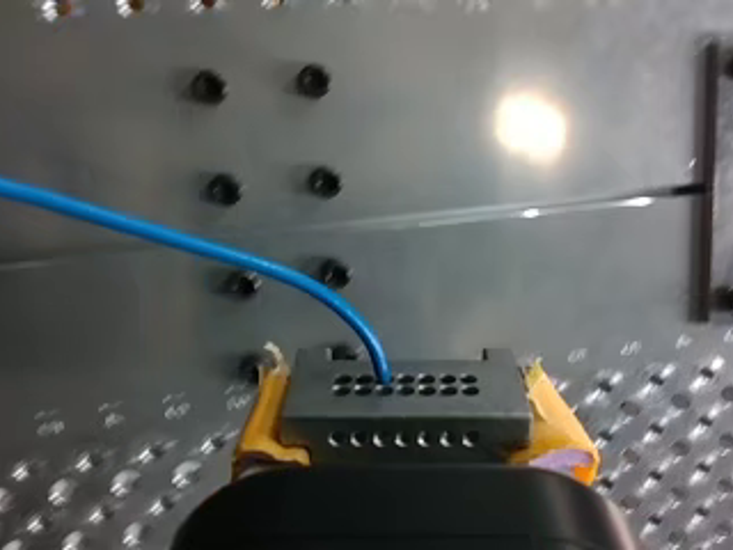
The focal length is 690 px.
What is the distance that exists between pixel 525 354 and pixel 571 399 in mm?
26

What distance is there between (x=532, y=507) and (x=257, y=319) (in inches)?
6.28

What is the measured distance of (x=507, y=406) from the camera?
11.2 centimetres

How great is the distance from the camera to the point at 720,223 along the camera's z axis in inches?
9.23

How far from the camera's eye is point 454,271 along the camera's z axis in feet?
0.75

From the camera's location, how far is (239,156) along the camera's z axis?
8.37 inches

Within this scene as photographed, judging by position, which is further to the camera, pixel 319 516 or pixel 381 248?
pixel 381 248

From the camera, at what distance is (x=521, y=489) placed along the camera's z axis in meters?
0.08

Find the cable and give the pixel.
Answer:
[136,230]

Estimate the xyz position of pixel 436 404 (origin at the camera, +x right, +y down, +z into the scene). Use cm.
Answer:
(1.2, 2.2, 11.4)

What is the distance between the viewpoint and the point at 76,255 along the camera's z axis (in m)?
0.21

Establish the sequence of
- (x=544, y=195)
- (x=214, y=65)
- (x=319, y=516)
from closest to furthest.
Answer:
(x=319, y=516)
(x=214, y=65)
(x=544, y=195)

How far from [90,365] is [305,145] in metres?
0.10

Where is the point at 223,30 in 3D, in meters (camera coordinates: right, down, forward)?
(-0.041, -0.070, 0.204)

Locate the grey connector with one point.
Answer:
(406, 397)

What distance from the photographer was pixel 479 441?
0.11 metres

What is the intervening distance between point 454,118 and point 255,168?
6.4 cm

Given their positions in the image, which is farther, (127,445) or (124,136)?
(127,445)

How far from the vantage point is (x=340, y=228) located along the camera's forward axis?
0.727 ft
